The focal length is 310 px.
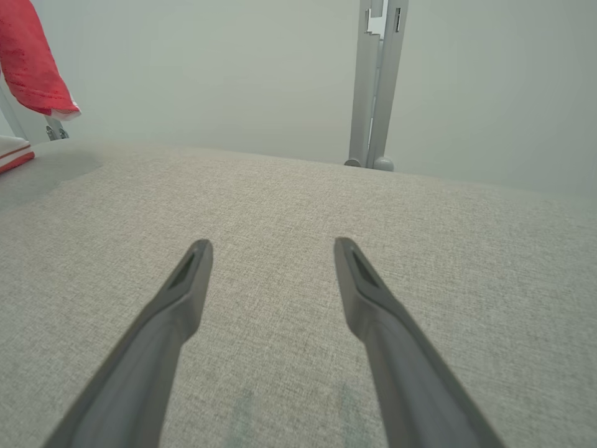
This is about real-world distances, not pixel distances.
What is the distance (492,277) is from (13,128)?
1.171 meters

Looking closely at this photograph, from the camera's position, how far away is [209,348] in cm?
16.4

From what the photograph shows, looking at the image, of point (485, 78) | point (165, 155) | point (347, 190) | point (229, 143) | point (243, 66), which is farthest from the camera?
point (229, 143)

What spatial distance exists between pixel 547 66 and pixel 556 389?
0.463 meters

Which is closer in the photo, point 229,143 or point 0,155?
point 0,155

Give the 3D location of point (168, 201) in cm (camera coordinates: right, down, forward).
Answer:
(-12.5, -2.1, 28.4)

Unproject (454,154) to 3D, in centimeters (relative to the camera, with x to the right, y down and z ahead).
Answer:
(27.0, -12.2, 56.5)

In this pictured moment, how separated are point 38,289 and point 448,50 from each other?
57.7cm

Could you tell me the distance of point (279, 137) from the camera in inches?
26.14

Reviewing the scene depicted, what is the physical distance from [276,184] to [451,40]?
369mm

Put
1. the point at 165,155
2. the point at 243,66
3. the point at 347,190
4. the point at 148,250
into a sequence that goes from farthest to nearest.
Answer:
1. the point at 243,66
2. the point at 165,155
3. the point at 347,190
4. the point at 148,250

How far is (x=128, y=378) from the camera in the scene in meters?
0.059

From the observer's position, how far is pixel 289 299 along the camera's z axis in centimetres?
18.9

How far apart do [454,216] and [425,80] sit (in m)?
0.346

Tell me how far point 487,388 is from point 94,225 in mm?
301

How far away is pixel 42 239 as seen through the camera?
24.0 centimetres

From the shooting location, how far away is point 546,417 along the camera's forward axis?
14.1 cm

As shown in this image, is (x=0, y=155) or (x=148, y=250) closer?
(x=148, y=250)

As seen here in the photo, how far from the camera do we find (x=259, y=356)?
6.32 inches

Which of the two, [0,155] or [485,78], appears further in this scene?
[485,78]

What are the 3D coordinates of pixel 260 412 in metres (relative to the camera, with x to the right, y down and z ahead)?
(-0.018, 0.087, 0.140)

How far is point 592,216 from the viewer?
261 millimetres

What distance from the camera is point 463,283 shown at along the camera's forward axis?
0.659 feet
